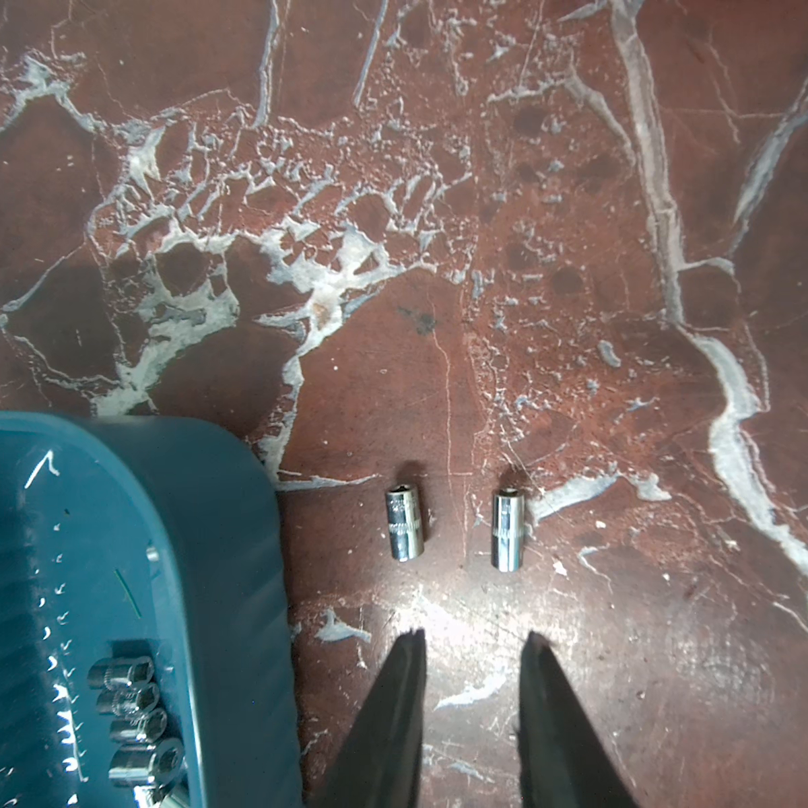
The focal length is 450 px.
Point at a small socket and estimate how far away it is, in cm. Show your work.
Position in the image: (404, 497)
Endpoints: (401, 484), (408, 559)
Span in the image = √((408 - 401)² + (559 - 484)²) = 75 px
Actual span ≈ 2.7 cm
Depth = focal length × actual span / span in the image = 450 × 2.7 / 75 = 16.2 cm
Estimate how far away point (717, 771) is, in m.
0.165
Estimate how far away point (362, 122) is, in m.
0.170
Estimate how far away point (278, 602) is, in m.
0.184
